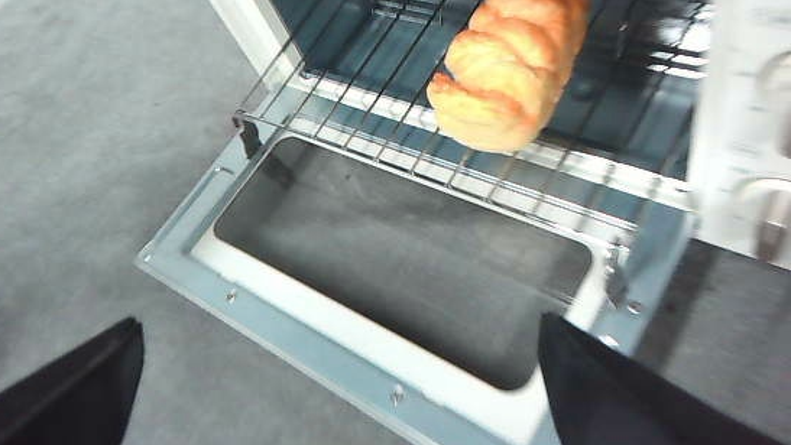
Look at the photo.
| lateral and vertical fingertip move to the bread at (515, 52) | Right 0.08 metres, up 0.02 metres |
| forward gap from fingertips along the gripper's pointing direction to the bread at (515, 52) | 0.20 metres |
